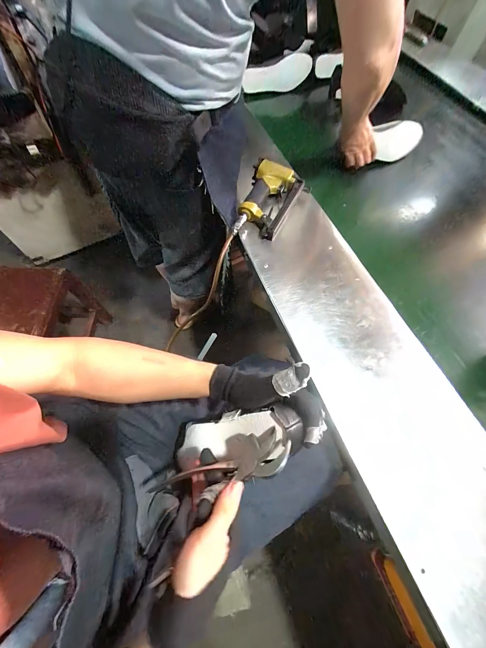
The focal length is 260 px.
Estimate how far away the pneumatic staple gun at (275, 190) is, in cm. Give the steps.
Edges: (279, 164), (241, 225)
True size ≈ 16.9 cm
Size in pixels = sqrt((279 - 241)^2 + (225 - 164)^2) = 72 px
Depth = focal length * true size / size in pixels = 260 * 16.9 / 72 = 61.0 cm
